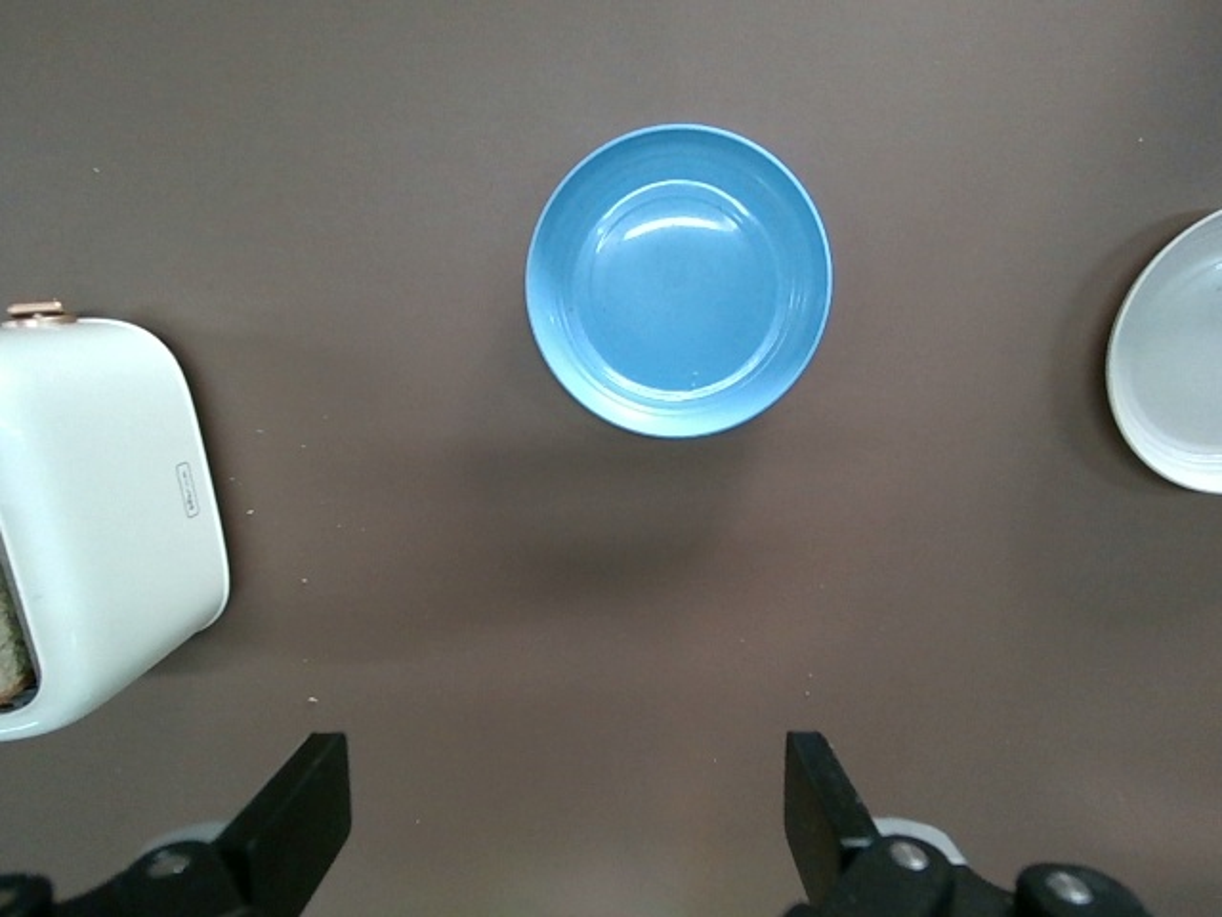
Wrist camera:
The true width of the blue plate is 0.196 m.
